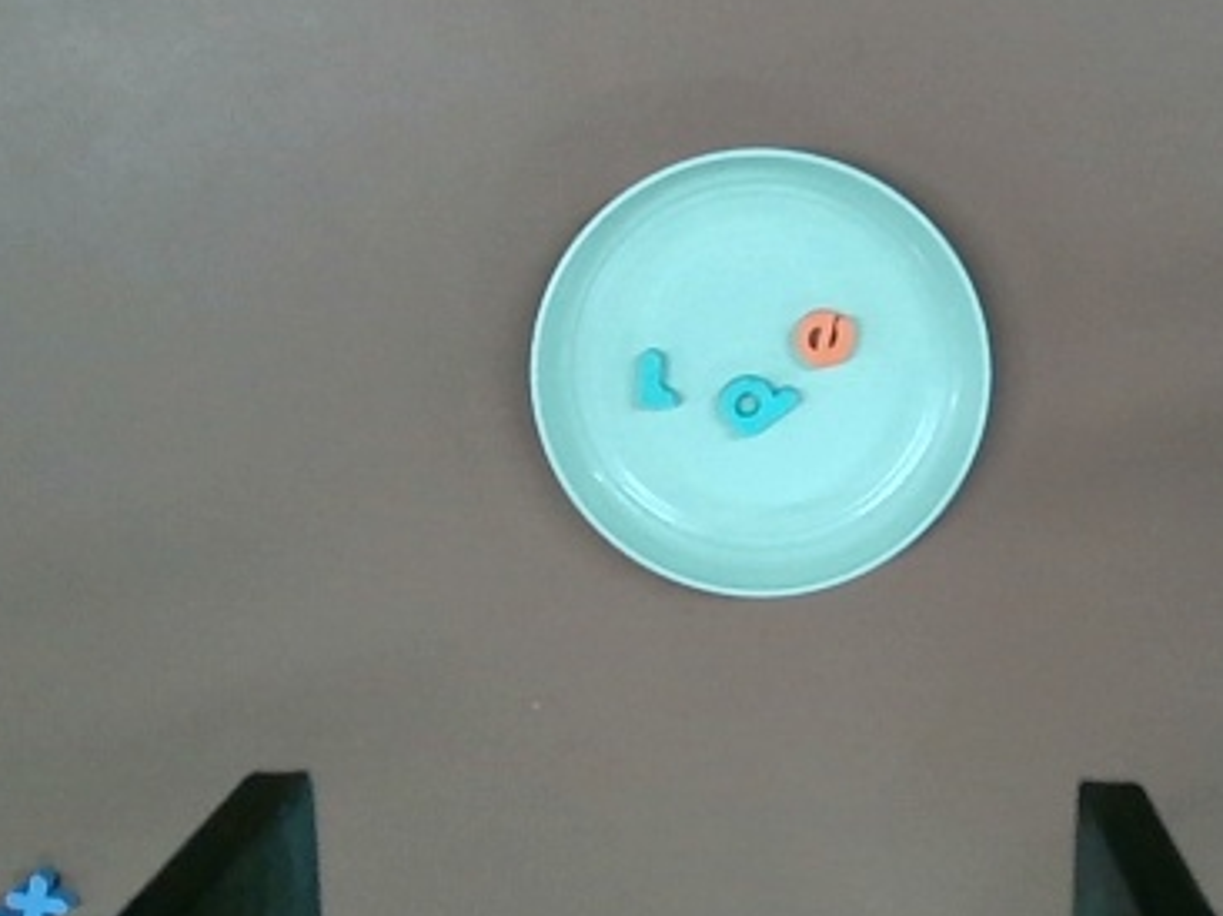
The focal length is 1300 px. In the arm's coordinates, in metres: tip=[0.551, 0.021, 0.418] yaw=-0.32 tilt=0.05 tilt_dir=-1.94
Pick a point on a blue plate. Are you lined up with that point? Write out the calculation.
Blue plate: at (760, 449)
Going straight down, the gripper lands at: (762, 318)
Offset right in the image ~ -0.001 m
Offset up in the image ~ -0.060 m
Image right, in the arm's axes = (cos(yaw), sin(yaw)) = (cos(-0.32), sin(-0.32)) = (0.949, -0.315)
Image up, in the arm's axes = (-sin(yaw), cos(yaw)) = (0.315, 0.949)
Move = offset right * image right + offset up * image up = -0.001 * (0.949, -0.315) + (-0.060) * (0.315, 0.949) = (-0.020, -0.057) m
Goal = tip + move = (0.551, 0.021) + (-0.020, -0.057) = (0.531, -0.036) m
Length of the move = sqrt((-0.020)**2 + (-0.057)**2) = 0.060 m
Lined up (within 0.02 m)? 0.060 >= 0.02, so no
